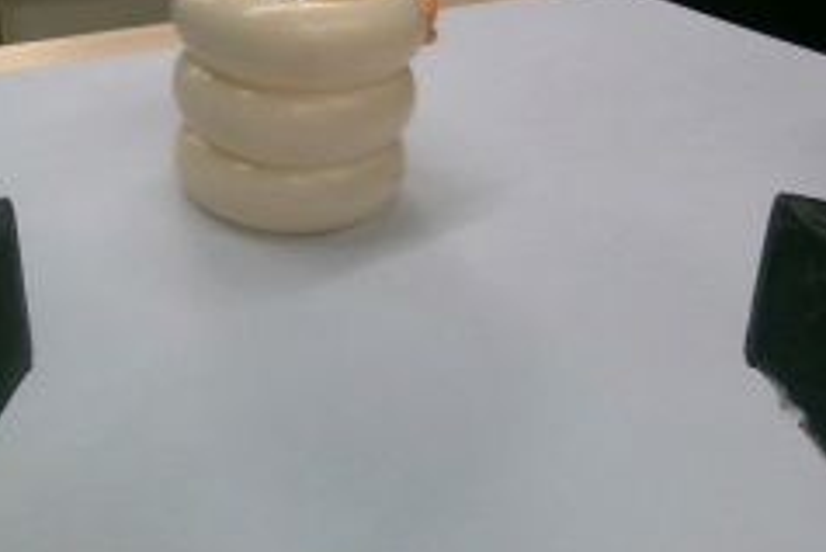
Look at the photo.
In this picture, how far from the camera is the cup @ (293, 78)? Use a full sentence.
The depth of the cup @ (293, 78) is 27.3 centimetres.
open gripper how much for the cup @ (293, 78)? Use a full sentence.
Side to side, the width of the cup @ (293, 78) is about 9.6 centimetres.
